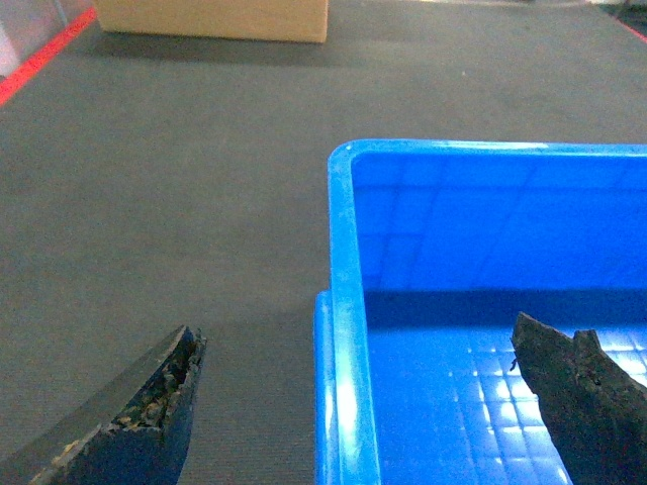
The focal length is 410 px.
Give the distance from the end effector fingertips to the blue crate at (457, 236).
Distance is 0.252 metres.
